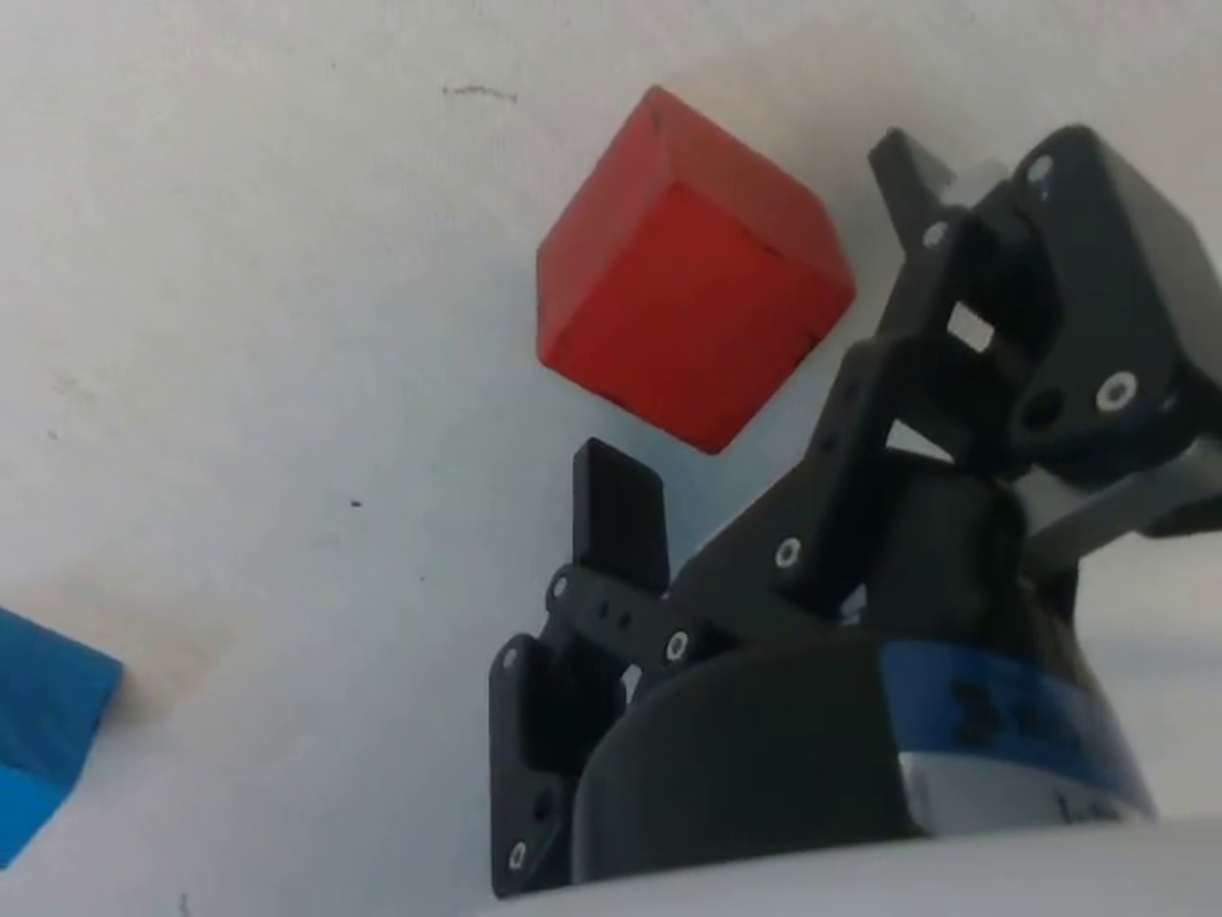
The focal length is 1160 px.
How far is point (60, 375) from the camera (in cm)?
29.5
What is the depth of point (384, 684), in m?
0.373
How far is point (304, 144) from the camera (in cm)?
26.0
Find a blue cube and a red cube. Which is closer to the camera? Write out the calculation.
Blue cube: pixel (58, 682), depth ~ 34.2 cm
Red cube: pixel (694, 268), depth ~ 22.8 cm
Compare the depths: 22.8 < 34.2
Closer: red cube
